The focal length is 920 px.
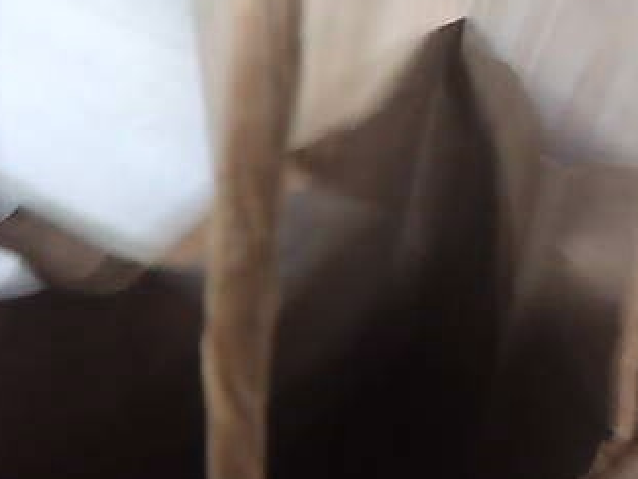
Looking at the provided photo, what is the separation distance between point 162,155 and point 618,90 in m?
0.259

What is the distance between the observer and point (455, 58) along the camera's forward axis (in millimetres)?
226

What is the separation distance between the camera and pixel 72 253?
16.78 inches

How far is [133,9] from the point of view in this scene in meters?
0.471

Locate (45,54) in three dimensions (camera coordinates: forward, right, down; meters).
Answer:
(0.456, -0.134, -0.091)

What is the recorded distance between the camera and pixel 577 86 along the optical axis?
0.700ft

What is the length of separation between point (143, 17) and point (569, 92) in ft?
0.996

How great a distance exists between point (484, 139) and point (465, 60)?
0.025 m

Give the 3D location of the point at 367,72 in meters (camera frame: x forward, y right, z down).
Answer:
(0.245, 0.013, -0.045)

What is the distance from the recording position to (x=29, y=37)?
46.1cm

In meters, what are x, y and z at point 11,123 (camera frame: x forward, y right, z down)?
(0.435, -0.143, -0.054)

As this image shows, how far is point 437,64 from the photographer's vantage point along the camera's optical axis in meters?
0.232

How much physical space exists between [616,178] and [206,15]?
0.123 metres

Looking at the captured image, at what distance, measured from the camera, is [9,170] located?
422mm

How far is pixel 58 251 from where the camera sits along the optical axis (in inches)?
16.85

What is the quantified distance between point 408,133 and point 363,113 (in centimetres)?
1.4

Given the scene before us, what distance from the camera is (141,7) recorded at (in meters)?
0.472
